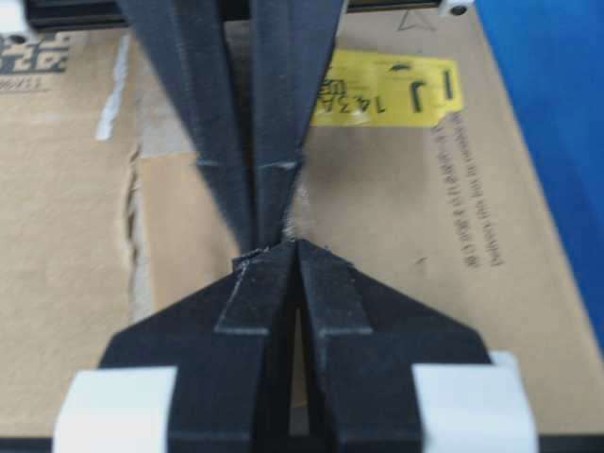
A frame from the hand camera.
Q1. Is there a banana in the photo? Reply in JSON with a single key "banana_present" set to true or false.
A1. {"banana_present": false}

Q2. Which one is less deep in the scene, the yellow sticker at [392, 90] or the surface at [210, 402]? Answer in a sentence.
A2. Of the yellow sticker at [392, 90] and the surface at [210, 402], nearest the camera position is the surface at [210, 402].

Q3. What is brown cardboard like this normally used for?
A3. Packing and shipping goods

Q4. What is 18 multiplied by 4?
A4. 18 multiplied by 4 is 72.

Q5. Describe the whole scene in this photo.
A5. Dark gripper parts reach over a surface of brown cardboard, with white pieces at the lower left and lower right. The cardboard has printed text and a yellow label near the top, and there is a strip of blue along the right side.

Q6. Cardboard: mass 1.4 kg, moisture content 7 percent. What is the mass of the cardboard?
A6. 1.4 kg

